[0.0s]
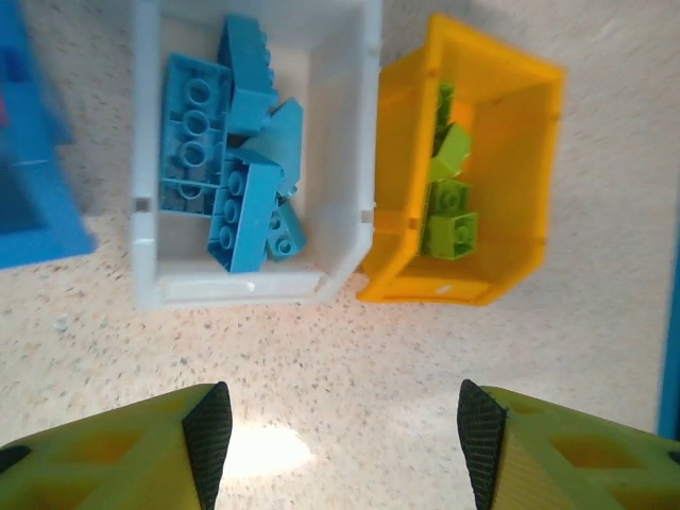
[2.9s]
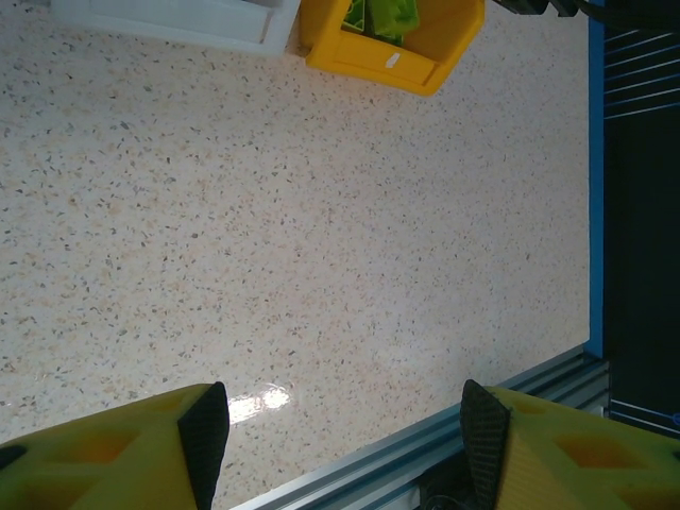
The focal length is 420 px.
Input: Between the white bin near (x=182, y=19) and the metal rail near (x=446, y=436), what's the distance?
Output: 16.5 inches
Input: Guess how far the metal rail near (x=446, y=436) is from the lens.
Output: 16.6 inches
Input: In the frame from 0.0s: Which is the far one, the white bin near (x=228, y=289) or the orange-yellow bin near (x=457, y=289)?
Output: the orange-yellow bin
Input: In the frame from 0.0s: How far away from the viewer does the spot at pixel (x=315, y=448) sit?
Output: 12.3 inches
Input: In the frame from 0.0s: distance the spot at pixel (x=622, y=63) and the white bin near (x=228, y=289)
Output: 18.8 inches
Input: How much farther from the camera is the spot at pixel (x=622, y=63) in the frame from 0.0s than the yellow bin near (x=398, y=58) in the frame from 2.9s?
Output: 5.5 inches
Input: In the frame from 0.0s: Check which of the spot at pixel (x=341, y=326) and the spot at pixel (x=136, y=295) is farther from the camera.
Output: the spot at pixel (x=341, y=326)
